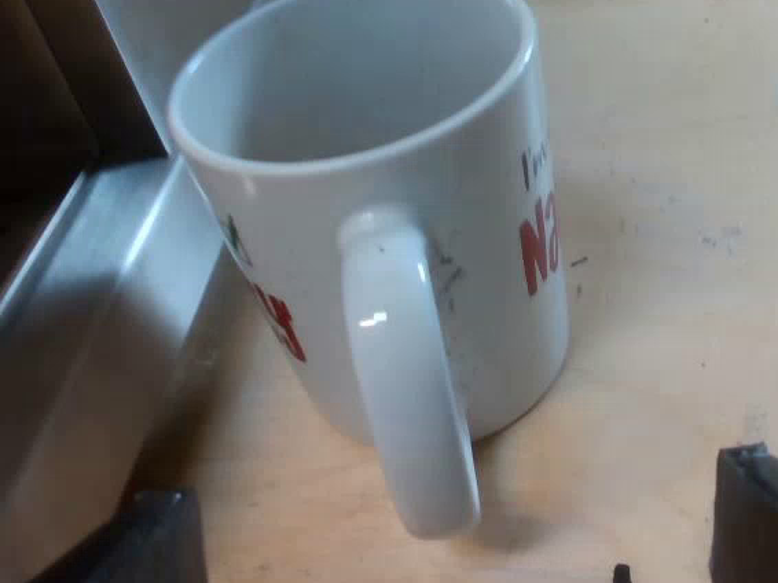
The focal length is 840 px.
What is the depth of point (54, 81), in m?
0.235
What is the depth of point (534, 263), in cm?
19.9
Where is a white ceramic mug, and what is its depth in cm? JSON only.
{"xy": [362, 136], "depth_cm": 23.0}
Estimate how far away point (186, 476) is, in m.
0.236
